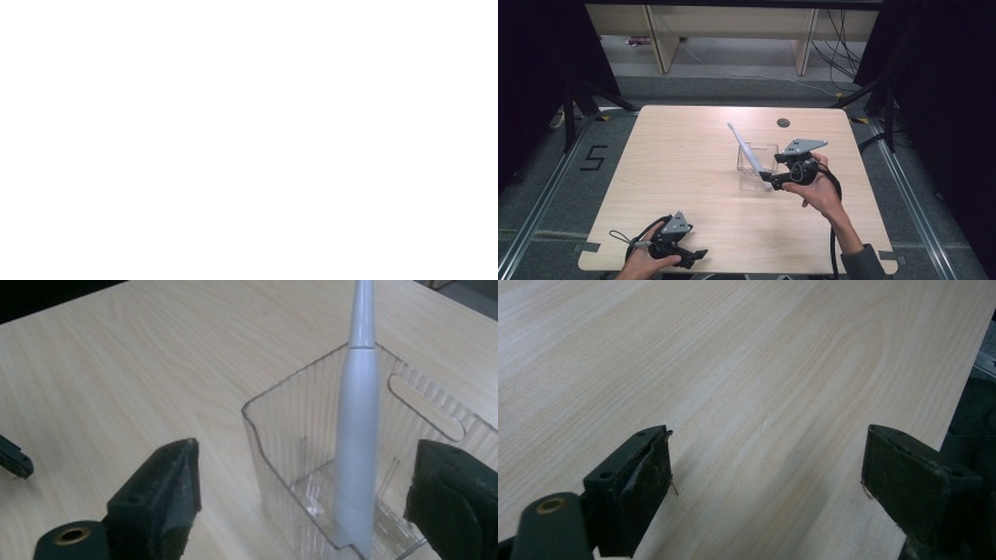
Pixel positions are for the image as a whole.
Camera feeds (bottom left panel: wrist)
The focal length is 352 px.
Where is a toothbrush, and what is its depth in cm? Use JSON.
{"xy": [358, 430], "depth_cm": 19.7}
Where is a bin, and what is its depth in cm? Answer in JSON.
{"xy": [295, 462], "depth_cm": 26.1}
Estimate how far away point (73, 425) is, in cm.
32.6
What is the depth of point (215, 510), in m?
0.27
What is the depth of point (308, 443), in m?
0.25
